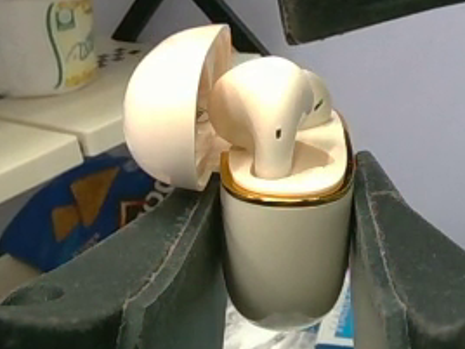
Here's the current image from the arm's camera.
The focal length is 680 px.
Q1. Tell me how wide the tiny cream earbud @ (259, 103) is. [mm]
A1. 16 mm

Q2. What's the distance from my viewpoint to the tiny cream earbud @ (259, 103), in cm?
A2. 11.1 cm

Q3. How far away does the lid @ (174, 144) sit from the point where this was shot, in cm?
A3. 10.6 cm

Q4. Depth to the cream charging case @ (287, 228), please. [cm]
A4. 10.1 cm

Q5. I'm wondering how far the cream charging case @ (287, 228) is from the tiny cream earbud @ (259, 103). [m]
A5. 0.021 m

